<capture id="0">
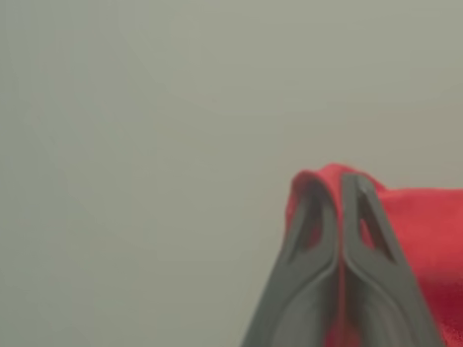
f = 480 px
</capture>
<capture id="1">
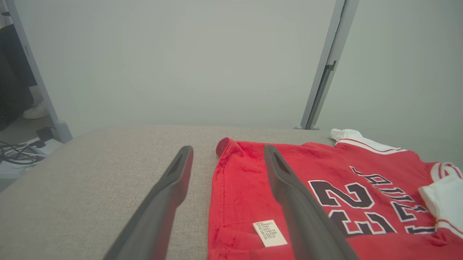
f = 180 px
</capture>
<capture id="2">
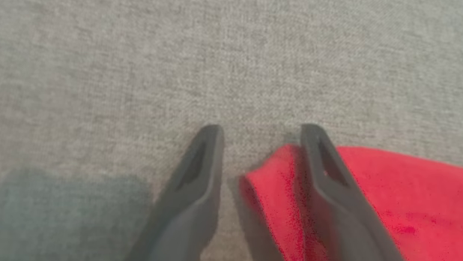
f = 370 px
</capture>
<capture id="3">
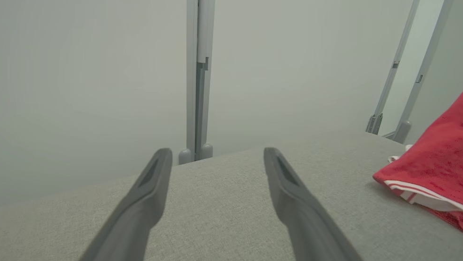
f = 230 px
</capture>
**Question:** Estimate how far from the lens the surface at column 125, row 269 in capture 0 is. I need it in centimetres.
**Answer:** around 46.5 centimeters

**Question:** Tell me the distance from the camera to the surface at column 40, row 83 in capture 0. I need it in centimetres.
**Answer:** around 43.6 centimeters

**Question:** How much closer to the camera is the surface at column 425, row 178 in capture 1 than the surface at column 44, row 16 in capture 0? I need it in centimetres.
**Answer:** 14.3 centimeters

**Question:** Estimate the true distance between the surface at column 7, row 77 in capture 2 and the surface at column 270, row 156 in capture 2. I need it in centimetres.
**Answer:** around 6.6 centimeters

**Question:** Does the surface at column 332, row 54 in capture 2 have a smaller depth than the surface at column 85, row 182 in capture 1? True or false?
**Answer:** true

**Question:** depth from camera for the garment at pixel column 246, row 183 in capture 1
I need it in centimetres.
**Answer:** around 23.4 centimeters

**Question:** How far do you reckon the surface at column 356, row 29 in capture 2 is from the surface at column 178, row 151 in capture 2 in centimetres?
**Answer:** around 7.9 centimeters

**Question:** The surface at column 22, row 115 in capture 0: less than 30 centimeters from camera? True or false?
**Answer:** false

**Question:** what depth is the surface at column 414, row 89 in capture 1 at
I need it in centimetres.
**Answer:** around 68.9 centimeters

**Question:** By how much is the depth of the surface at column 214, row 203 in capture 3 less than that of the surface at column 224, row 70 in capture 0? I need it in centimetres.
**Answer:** 15.4 centimeters

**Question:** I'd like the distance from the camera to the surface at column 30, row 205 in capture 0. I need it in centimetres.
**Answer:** around 45.3 centimeters

